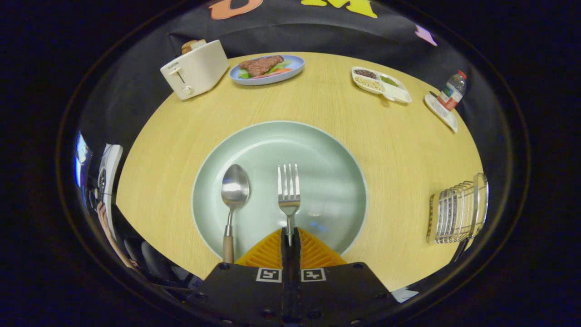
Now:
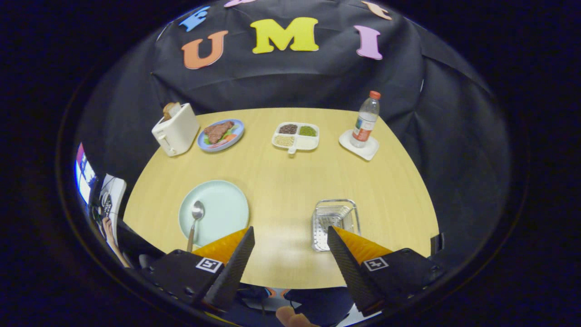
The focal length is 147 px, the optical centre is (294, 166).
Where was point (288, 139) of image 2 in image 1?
[374, 83]
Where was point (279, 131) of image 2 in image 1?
[356, 73]
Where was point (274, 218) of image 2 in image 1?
[394, 196]
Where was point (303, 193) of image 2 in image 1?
[417, 157]
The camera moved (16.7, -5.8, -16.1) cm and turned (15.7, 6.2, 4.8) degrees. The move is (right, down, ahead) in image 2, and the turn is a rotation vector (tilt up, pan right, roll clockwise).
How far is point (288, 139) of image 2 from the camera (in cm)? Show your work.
In image 1: (374, 83)
Lens distortion: too large to triangulate
Depth by eye ≈ 49.5 cm
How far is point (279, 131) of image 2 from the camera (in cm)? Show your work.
In image 1: (356, 73)
Lens distortion: too large to triangulate
Depth by eye ≈ 53.5 cm
